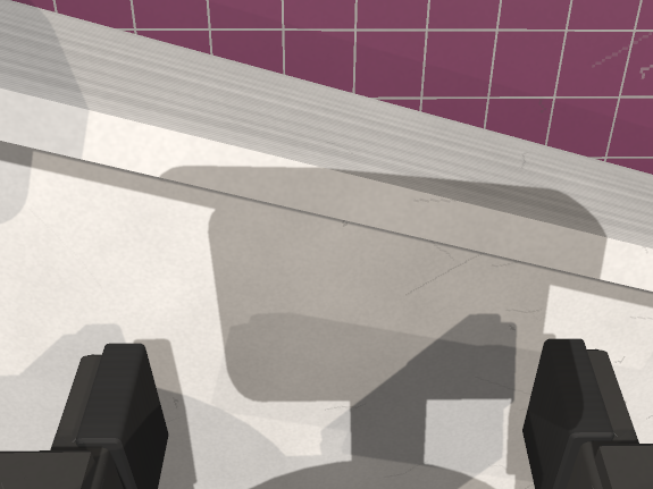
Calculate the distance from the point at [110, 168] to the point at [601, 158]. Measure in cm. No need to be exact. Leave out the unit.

8

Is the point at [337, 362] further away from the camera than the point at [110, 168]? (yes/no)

yes

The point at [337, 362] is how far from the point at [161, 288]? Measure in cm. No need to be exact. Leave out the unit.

4

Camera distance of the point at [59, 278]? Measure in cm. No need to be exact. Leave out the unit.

13

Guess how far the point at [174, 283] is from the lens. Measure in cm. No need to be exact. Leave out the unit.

13

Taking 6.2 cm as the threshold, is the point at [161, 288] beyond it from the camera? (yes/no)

yes

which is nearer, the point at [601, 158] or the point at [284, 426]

point at [601, 158]

